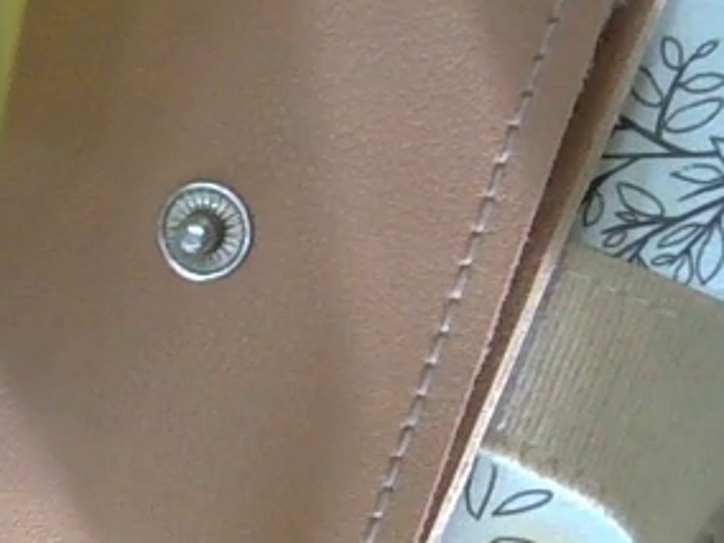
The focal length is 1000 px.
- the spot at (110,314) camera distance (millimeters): 87
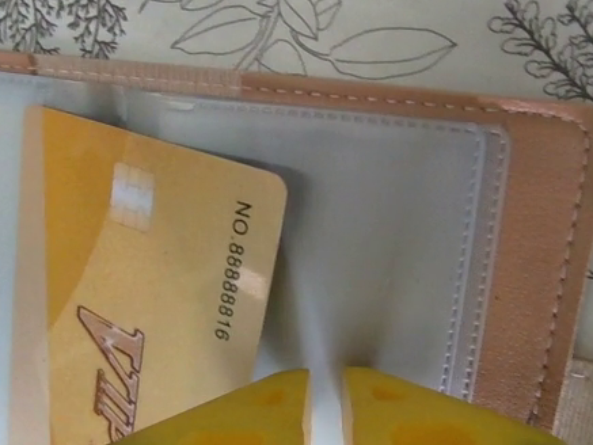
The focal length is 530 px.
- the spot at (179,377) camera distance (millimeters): 108
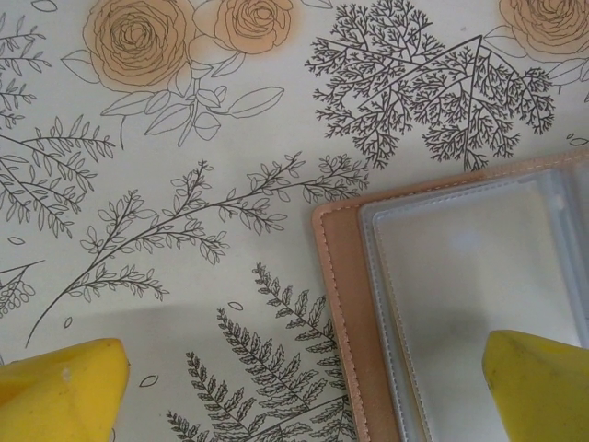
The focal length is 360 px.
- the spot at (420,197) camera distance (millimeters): 117
